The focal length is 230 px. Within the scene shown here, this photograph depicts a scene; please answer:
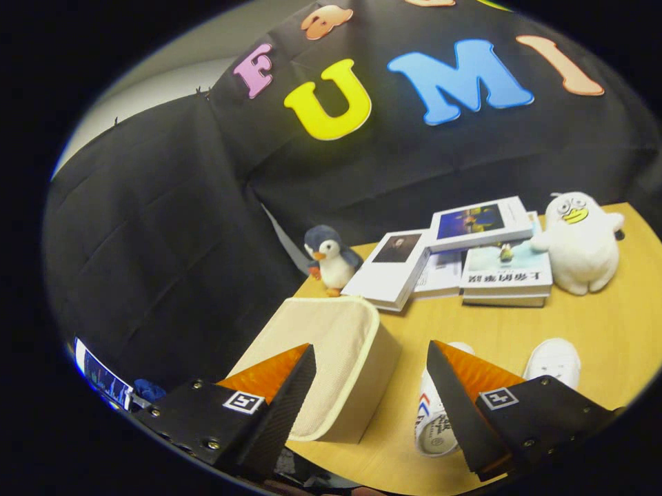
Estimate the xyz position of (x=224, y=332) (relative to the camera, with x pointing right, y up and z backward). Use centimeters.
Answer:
(-56.0, -47.1, -98.7)

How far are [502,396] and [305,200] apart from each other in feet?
3.447

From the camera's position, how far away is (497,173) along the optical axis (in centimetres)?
50.9

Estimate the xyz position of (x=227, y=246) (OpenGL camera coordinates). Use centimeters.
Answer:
(-54.7, 1.1, -111.3)

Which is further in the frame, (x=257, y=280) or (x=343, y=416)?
(x=257, y=280)

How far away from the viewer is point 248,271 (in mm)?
1181

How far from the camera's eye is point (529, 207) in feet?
1.622

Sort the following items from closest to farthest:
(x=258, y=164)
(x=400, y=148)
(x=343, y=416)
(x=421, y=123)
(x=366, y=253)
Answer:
1. (x=343, y=416)
2. (x=421, y=123)
3. (x=400, y=148)
4. (x=366, y=253)
5. (x=258, y=164)

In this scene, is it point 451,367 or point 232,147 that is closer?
point 451,367

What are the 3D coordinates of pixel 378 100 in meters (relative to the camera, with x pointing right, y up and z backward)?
(0.122, 0.552, -0.573)

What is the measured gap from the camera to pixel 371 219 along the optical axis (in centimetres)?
89.3

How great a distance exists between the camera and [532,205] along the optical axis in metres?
0.482

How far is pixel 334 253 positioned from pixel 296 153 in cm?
56.6

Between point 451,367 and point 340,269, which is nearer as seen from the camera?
point 451,367

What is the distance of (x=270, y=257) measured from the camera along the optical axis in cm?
130.0

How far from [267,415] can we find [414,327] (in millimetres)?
434

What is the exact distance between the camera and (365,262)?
0.642 meters

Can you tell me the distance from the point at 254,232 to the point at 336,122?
80.9 cm

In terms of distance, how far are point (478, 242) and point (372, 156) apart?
19.74 inches

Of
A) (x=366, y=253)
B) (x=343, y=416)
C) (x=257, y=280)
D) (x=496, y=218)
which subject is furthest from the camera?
(x=257, y=280)

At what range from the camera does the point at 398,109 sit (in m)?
0.562

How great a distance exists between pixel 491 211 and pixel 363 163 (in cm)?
48.0

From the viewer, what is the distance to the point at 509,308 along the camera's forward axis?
31.7 cm
